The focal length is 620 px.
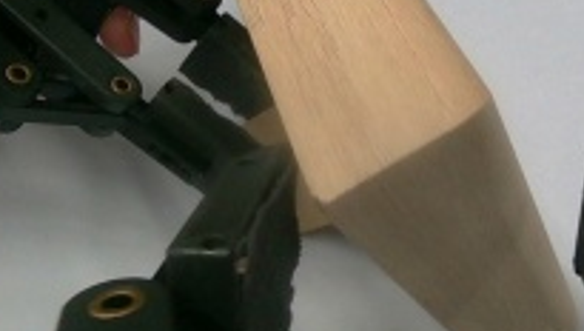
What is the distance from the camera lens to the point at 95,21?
0.655ft

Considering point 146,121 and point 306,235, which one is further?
point 306,235

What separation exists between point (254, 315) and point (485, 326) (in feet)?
0.271

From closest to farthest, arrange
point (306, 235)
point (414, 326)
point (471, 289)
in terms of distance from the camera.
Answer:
point (471, 289) → point (414, 326) → point (306, 235)

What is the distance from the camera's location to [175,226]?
227mm

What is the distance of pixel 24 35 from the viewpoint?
0.510ft

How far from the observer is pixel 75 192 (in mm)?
243

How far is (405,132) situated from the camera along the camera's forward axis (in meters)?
0.086

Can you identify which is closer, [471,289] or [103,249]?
[471,289]

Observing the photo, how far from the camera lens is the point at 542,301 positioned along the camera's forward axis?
0.141 meters

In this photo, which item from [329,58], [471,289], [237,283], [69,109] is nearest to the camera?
[237,283]

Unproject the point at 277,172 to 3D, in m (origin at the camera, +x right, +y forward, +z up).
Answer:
(-0.002, 0.092, -0.001)

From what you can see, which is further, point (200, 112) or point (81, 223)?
point (81, 223)

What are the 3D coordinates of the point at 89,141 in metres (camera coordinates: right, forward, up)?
(-0.079, 0.258, 0.010)

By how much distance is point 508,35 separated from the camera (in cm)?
27.0

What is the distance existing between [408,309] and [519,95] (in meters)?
0.107

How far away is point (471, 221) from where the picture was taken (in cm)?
10.2

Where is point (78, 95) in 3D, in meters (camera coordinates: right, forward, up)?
(-0.051, 0.160, 0.017)

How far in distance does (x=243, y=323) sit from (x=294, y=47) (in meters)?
0.049

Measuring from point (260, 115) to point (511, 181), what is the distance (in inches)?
4.21

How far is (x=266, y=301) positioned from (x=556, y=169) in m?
0.173

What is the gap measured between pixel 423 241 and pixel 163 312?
48 millimetres

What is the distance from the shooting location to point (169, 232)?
0.739ft
